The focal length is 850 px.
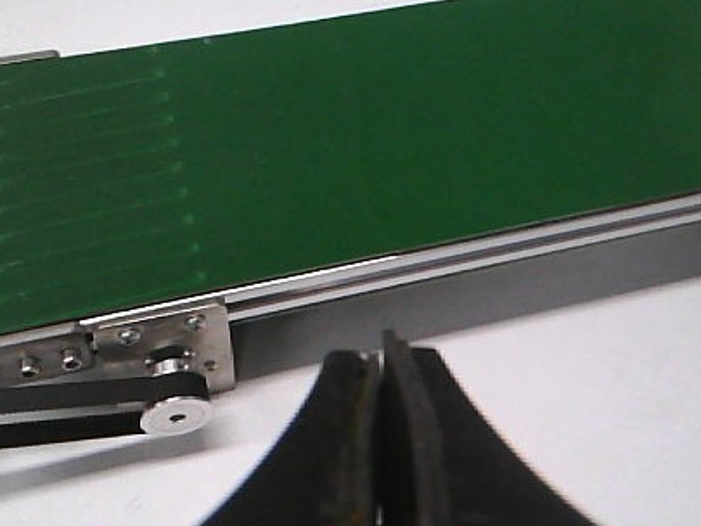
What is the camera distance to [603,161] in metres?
0.374

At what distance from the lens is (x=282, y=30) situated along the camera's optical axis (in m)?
0.424

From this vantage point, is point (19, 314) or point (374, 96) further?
point (374, 96)

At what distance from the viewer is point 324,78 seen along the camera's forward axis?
40.5 cm

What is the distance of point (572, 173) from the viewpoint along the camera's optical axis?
37.0 cm

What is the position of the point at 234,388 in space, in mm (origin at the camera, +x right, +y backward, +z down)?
(-52, -389, 56)

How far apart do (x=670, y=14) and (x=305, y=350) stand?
256mm

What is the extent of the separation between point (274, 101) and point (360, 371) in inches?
12.04

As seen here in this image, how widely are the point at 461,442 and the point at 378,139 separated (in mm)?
305

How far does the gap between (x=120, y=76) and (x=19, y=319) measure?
0.135m

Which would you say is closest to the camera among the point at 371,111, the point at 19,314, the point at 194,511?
the point at 19,314

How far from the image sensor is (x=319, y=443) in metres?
0.087

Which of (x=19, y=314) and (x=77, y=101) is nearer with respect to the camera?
(x=19, y=314)

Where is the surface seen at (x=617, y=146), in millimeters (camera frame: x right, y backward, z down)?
(120, -380, -53)

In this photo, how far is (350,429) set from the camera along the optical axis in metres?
0.090

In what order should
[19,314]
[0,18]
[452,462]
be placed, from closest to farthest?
1. [452,462]
2. [19,314]
3. [0,18]

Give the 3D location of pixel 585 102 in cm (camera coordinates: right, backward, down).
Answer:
(11.1, -39.6, -7.5)

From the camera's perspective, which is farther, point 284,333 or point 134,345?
point 284,333

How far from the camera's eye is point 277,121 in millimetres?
387

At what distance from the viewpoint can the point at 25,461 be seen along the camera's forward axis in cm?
36.6

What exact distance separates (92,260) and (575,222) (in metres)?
0.197

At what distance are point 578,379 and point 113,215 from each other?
218 mm

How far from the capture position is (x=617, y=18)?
434mm
